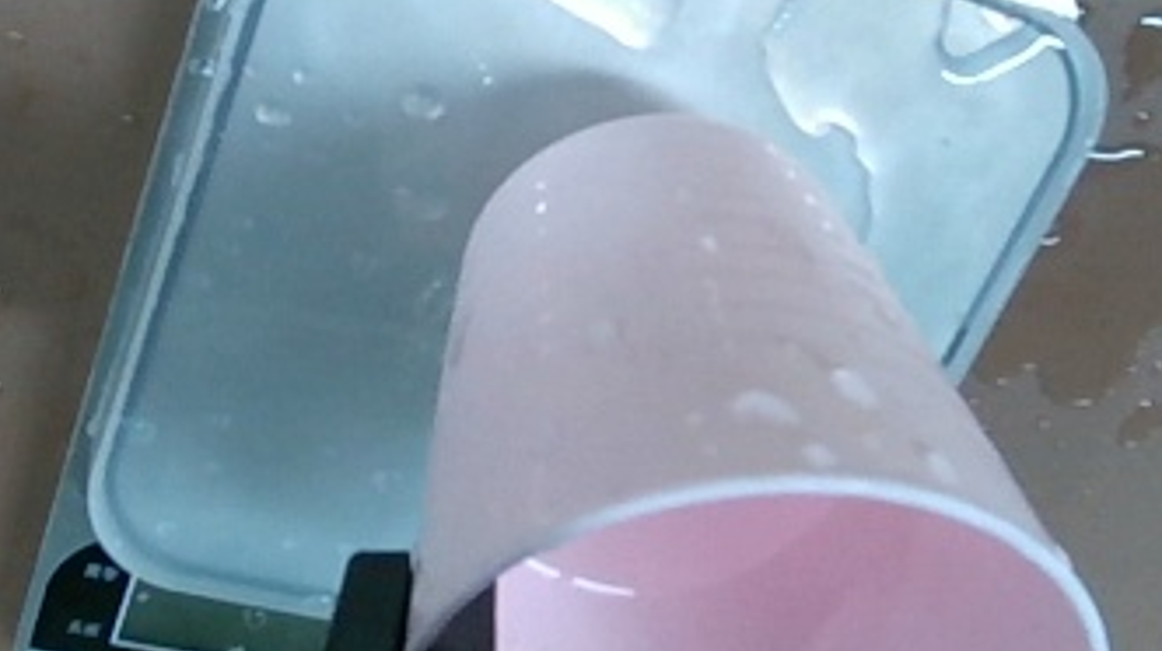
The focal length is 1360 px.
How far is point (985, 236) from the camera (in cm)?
22.7
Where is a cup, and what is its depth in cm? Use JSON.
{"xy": [638, 474], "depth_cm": 13.6}
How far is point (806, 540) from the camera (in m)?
0.196
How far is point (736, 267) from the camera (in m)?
0.169
